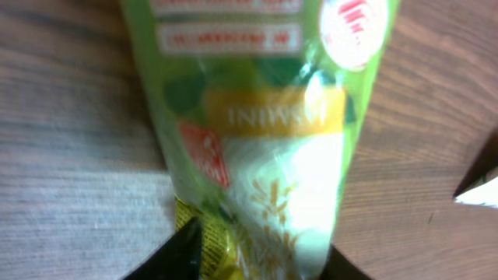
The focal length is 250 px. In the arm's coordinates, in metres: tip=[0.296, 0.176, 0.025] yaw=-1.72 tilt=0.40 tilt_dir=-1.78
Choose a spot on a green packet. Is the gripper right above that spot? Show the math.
Green packet: pixel (258, 67)
Going straight down, the gripper lands at: (220, 184)
Offset right in the picture: about 0.000 m
Offset up in the picture: about 0.062 m
Picture right, in the arm's axes = (cos(yaw), sin(yaw)) = (cos(-1.72), sin(-1.72)) = (-0.149, -0.989)
Picture up, in the arm's axes = (-sin(yaw), cos(yaw)) = (0.989, -0.149)
Move = offset right * picture right + offset up * picture up = 0.000 * (-0.149, -0.989) + 0.062 * (0.989, -0.149) = (0.061, -0.009) m
New position = tip + move = (0.296, 0.176) + (0.061, -0.009) = (0.357, 0.167) m
Distance to move = sqrt(0.061^2 + (-0.009)^2) = 0.062 m
Lined up (within 0.02 m)? 0.062 >= 0.02, so no
